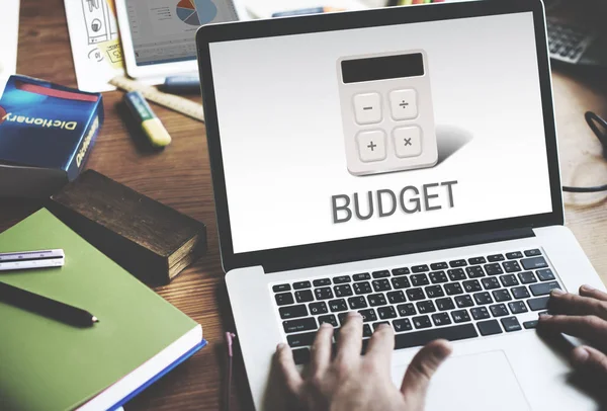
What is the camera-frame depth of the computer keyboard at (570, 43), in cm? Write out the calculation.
Edges: (546, 25), (592, 43)
True span parallel to the image plane ≈ 8.7 cm
Span in the image = √((592 − 546)² + (43 − 25)²) = 49 px
Focal length ≈ 670 px
Distance = focal length × true span ÷ span in the image = 670 × 8.7 ÷ 49 = 119.0 cm
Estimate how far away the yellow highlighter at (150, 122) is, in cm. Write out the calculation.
Edges: (129, 91), (165, 146)
True span parallel to the image plane ≈ 10.1 cm
Span in the image = √((165 − 129)² + (146 − 91)²) = 66 px
Distance = focal length × true span ÷ span in the image = 670 × 10.1 ÷ 66 = 102.5 cm
